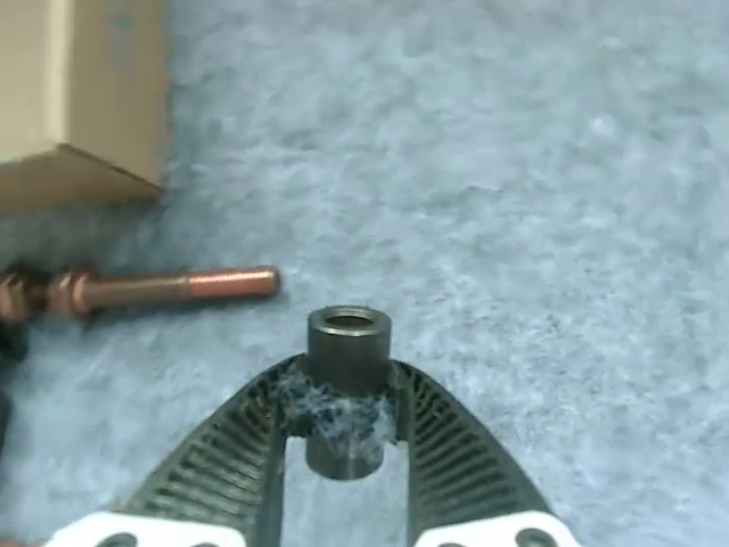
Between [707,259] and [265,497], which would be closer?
[265,497]

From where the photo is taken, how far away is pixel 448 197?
6.40 inches

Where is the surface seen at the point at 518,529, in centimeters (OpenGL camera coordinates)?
(2.0, -3.6, -7.3)

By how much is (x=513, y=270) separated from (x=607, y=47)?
0.247ft

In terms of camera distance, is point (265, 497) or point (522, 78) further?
point (522, 78)

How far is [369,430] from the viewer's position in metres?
0.11

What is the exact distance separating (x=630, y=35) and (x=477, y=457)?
0.14 meters

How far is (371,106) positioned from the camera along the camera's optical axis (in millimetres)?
170

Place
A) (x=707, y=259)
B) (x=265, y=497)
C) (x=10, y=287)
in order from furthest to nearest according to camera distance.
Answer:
(x=10, y=287)
(x=707, y=259)
(x=265, y=497)

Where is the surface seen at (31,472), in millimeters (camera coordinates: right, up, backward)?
(-120, -69, -178)

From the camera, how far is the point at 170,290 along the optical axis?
0.17 metres

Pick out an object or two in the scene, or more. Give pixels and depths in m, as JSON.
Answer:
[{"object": "copper bolt", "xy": [172, 286], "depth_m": 0.167}, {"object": "short black sleeve", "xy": [347, 337], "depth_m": 0.106}]

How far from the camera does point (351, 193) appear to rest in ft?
0.55

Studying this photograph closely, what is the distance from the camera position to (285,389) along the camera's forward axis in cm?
11.0

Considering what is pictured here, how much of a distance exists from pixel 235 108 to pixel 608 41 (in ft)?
0.41

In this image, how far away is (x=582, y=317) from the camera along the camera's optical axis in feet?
0.50

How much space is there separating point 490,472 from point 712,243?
0.11 m

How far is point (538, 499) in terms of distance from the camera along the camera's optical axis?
0.269ft
